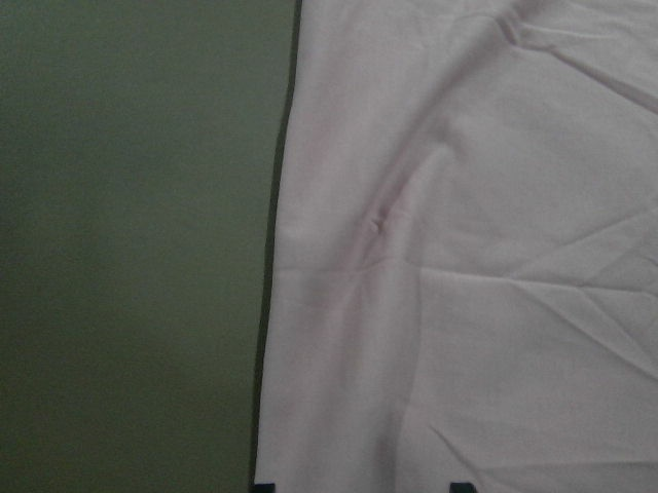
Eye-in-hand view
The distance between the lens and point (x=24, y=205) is 0.185 meters.
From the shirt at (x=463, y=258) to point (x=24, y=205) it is 0.176 meters.
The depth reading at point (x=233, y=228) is 0.193 meters.
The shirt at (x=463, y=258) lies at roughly 0.200 meters from the camera.
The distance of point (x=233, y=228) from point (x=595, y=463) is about 0.170 meters.
